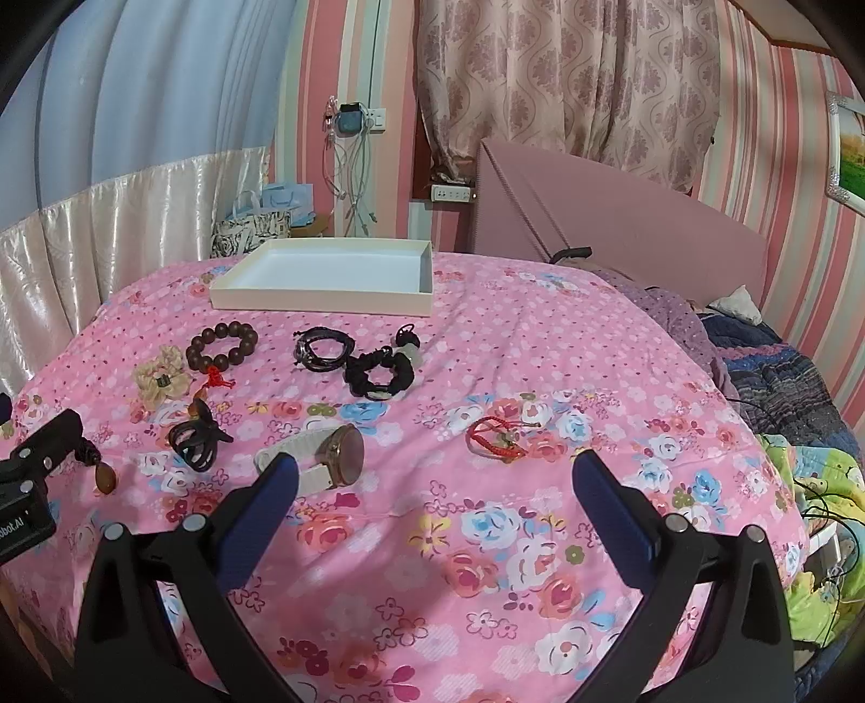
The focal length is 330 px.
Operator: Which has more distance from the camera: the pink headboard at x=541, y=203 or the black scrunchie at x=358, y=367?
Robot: pink headboard
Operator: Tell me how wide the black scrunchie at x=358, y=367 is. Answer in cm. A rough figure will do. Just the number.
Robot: 6
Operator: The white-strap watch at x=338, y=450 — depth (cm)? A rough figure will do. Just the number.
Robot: 21
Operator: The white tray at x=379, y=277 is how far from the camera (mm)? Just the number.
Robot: 537
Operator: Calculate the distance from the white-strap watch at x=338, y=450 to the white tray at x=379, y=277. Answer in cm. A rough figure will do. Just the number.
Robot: 38
